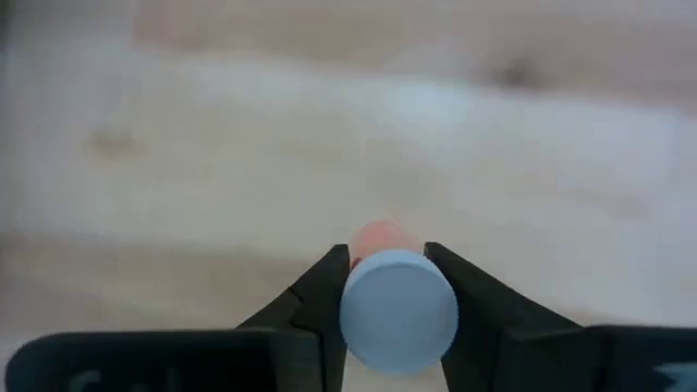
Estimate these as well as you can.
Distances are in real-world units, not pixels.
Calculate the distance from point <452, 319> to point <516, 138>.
4.1 inches

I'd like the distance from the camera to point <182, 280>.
6.9 inches

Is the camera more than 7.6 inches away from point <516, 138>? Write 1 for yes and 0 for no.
0

